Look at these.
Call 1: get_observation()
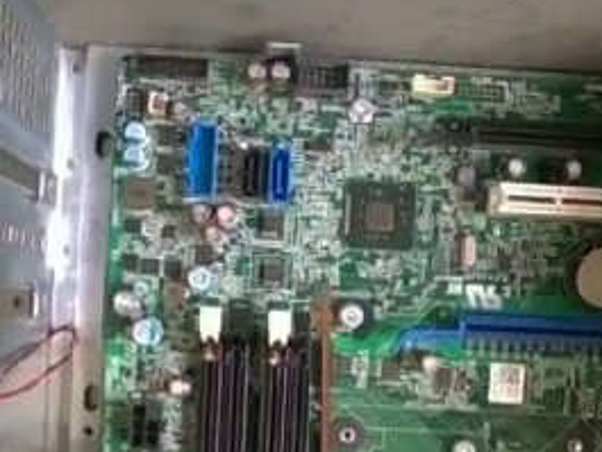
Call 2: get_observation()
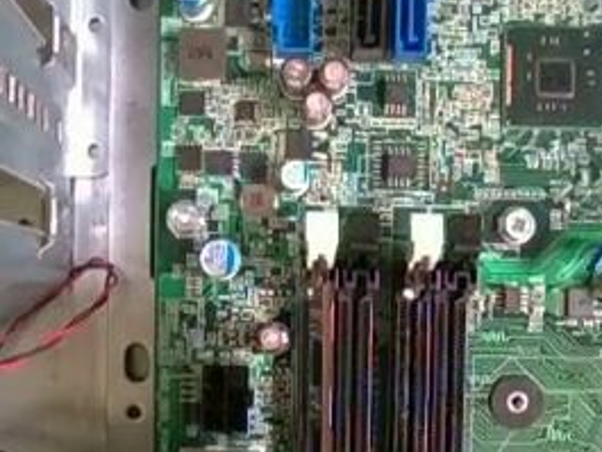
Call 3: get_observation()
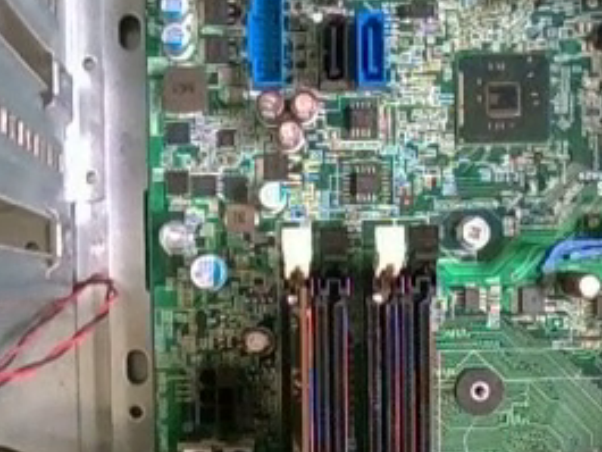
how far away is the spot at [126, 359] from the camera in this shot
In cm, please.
22.6cm
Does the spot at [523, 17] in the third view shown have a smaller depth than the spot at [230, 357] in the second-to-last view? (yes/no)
no
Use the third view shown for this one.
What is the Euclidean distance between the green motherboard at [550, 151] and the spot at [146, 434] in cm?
12.4cm
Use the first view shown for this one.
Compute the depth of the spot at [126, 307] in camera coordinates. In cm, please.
28.8cm
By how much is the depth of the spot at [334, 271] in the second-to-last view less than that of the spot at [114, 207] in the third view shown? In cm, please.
4.5cm
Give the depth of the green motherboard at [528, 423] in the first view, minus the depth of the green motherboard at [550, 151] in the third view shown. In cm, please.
6.7cm
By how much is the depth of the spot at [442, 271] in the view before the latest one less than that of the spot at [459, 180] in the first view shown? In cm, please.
11.1cm
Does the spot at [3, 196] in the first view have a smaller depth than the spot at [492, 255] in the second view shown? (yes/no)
no
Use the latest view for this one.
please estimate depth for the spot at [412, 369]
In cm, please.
21.5cm
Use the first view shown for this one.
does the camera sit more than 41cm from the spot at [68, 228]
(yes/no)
no
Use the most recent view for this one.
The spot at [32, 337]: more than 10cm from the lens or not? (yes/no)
yes
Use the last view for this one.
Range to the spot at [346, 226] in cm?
22.3cm
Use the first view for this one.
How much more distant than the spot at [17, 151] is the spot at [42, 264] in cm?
3.8cm
